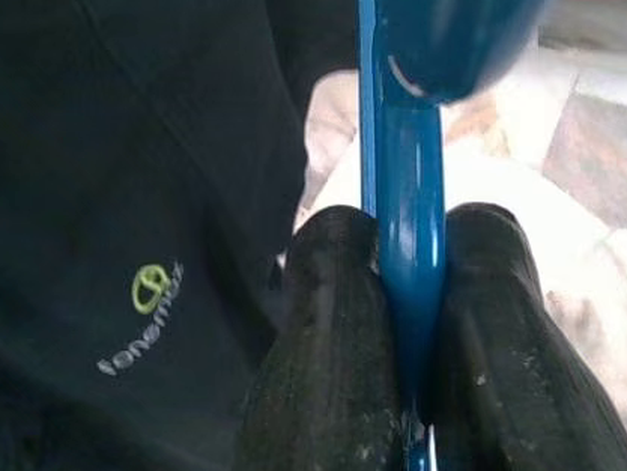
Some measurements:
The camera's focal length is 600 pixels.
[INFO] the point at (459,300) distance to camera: 0.072 m.
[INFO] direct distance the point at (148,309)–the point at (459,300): 0.258 m.
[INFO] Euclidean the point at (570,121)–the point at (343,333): 1.090 m.
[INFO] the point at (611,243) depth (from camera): 0.909 m.
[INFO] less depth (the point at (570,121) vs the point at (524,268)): The point at (524,268).
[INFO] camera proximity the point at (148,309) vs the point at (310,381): The point at (310,381).
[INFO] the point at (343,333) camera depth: 0.067 m.
